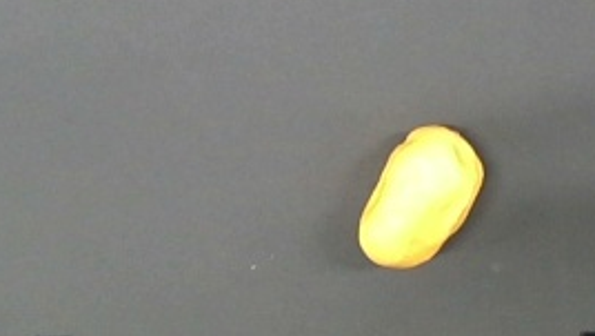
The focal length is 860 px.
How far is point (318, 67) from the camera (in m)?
0.547
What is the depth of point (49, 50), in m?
0.544
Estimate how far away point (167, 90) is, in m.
0.548
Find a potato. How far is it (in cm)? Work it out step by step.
Position in the image: (420, 199)
Endpoints: (389, 267), (458, 130)
Size in pixels = √((458 − 389)² + (267 − 130)²) = 153 px
Real size ≈ 9.3 cm
Distance = focal length × real size ÷ size in pixels = 860 × 9.3 ÷ 153 = 52.3 cm
